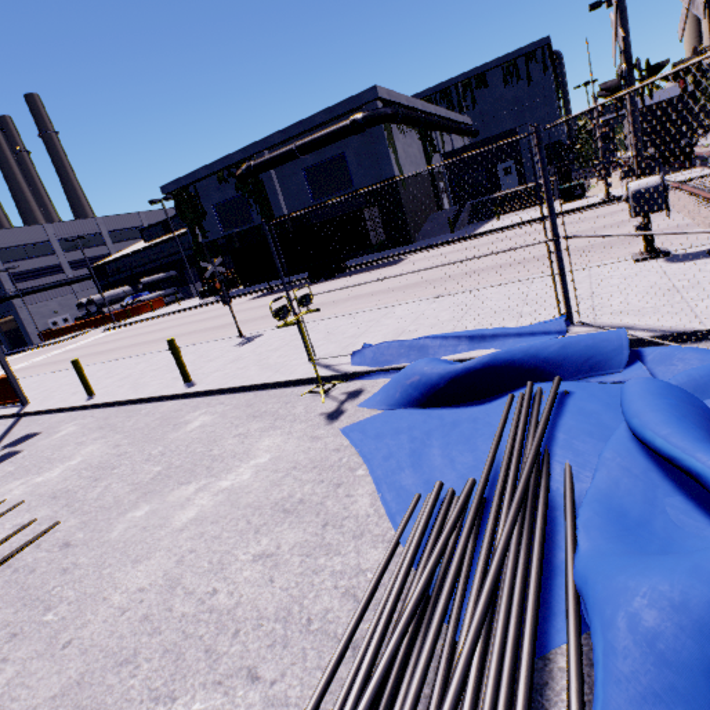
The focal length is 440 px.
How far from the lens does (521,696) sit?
229 centimetres

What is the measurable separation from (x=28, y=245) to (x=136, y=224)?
1767cm

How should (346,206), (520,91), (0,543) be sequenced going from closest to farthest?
(0,543)
(346,206)
(520,91)

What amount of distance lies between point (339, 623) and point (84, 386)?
12.9 meters

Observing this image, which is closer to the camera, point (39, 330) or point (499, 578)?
point (499, 578)

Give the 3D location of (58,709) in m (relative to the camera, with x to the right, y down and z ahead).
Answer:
(-2.16, 2.58, 3.30)

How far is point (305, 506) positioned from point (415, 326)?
19.5 ft

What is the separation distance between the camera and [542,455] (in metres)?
4.15

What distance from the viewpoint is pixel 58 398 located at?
14.7 m

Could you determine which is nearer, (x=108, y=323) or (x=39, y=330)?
(x=108, y=323)

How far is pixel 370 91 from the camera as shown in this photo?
2902 cm

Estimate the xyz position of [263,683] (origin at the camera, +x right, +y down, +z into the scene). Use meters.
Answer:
(-0.61, 2.18, 3.00)

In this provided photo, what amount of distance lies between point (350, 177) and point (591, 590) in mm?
34090

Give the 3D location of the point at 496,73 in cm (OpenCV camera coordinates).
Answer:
(1680, -3336, 5151)

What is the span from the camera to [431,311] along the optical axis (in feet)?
35.6

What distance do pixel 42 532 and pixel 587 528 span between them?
256 inches

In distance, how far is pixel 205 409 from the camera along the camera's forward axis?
9.21m

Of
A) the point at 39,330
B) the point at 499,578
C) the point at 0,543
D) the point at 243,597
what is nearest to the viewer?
the point at 499,578

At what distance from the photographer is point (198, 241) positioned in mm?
40739

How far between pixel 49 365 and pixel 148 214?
56391mm

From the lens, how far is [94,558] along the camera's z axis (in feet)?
16.7

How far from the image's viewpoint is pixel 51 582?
4890 mm

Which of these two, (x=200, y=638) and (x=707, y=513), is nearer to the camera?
(x=707, y=513)
